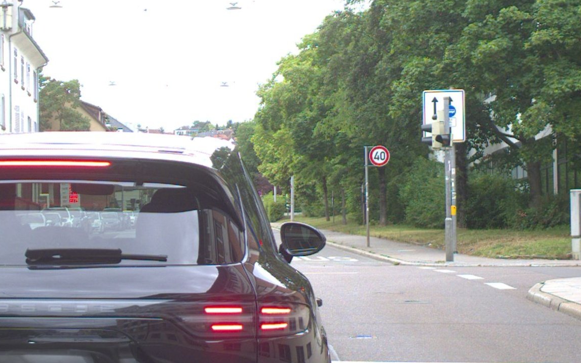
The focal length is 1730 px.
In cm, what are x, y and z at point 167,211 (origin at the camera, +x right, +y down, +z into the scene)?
(-39, 9, 545)

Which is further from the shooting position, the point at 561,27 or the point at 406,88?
the point at 406,88

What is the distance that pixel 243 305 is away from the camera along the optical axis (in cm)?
543

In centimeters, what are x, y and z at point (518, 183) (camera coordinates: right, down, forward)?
(812, 8, 6174)

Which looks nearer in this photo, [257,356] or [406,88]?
[257,356]

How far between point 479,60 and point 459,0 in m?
2.05

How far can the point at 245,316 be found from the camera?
216 inches

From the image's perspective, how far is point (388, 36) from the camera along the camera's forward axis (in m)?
53.7

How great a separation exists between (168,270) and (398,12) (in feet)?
161

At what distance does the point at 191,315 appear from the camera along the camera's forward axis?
5.36m

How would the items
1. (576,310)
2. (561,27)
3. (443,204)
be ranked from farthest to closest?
(443,204)
(561,27)
(576,310)

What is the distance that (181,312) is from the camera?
17.5 ft

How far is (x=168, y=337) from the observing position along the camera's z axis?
17.6 feet

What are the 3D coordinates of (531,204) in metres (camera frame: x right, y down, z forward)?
(7.53, 0.71, 54.14)

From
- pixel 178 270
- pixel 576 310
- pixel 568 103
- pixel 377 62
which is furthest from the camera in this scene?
pixel 377 62

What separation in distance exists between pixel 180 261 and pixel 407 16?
41.1 metres

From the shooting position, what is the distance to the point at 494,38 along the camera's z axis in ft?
138

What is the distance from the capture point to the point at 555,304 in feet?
68.9

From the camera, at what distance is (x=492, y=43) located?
138 ft

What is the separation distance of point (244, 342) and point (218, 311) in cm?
14

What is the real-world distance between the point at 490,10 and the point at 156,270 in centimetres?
3768

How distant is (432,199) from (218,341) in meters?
66.7

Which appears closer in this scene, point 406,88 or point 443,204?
point 406,88
